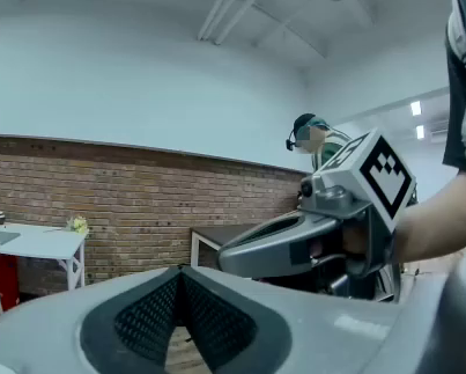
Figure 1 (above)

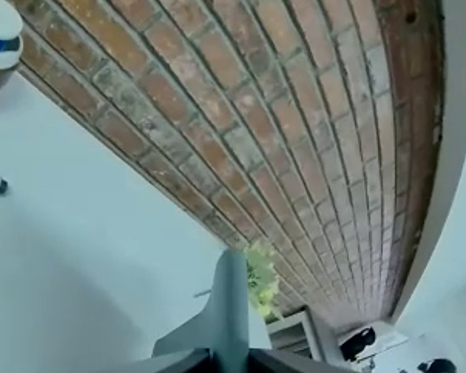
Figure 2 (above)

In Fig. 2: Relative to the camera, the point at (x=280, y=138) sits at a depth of 21.2 inches.
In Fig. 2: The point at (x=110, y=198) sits 11.6 inches from the camera.
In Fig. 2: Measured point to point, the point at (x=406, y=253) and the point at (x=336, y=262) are 20.4 inches apart.
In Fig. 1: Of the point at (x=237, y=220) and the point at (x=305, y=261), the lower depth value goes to the point at (x=305, y=261).
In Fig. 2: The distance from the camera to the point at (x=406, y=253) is 43.6 inches.
